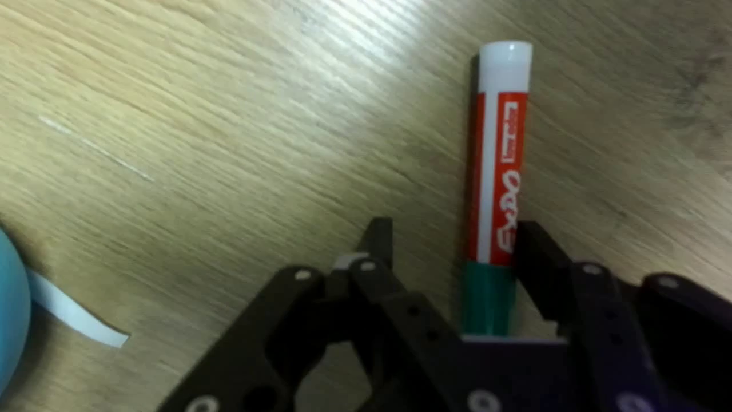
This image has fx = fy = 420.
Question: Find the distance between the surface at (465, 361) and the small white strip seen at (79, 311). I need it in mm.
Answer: Measured in 3D, the distance from the surface at (465, 361) to the small white strip seen at (79, 311) is 164 mm.

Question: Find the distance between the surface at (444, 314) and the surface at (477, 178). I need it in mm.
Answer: Measured in 3D, the distance from the surface at (444, 314) to the surface at (477, 178) is 64 mm.

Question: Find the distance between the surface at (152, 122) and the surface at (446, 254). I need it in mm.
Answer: Measured in 3D, the distance from the surface at (152, 122) to the surface at (446, 254) is 130 mm.

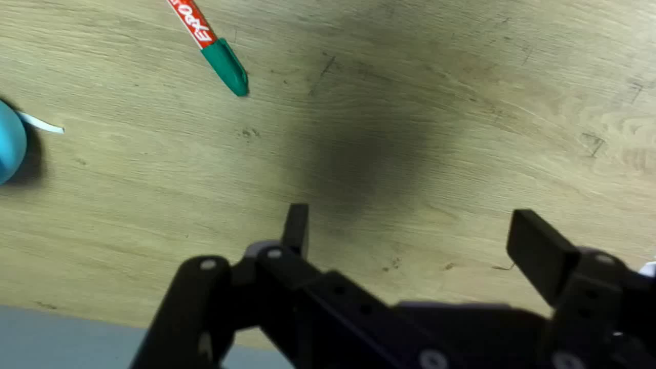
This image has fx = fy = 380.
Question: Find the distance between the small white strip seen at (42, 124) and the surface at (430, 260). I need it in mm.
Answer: Measured in 3D, the distance from the small white strip seen at (42, 124) to the surface at (430, 260) is 458 mm.

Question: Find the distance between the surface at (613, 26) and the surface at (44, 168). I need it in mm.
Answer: Measured in 3D, the distance from the surface at (613, 26) to the surface at (44, 168) is 579 mm.

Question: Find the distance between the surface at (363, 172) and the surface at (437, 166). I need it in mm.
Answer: Measured in 3D, the distance from the surface at (363, 172) to the surface at (437, 166) is 81 mm.

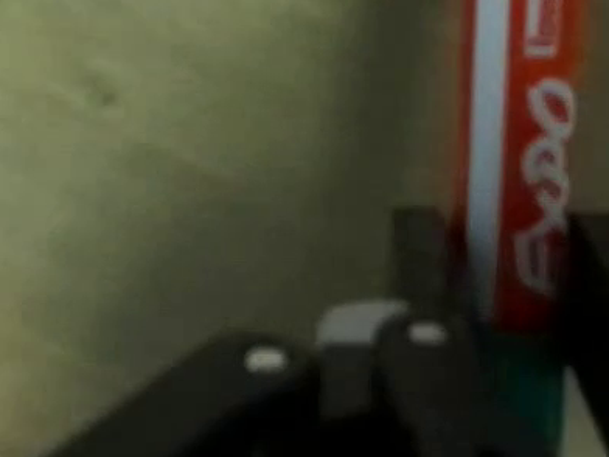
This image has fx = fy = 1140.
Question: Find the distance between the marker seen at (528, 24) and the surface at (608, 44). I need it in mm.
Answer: Measured in 3D, the distance from the marker seen at (528, 24) to the surface at (608, 44) is 123 mm.

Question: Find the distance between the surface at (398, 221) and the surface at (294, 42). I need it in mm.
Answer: Measured in 3D, the distance from the surface at (398, 221) to the surface at (294, 42) is 119 mm.

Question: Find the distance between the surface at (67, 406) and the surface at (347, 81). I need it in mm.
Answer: Measured in 3D, the distance from the surface at (67, 406) to the surface at (347, 81) is 125 mm.

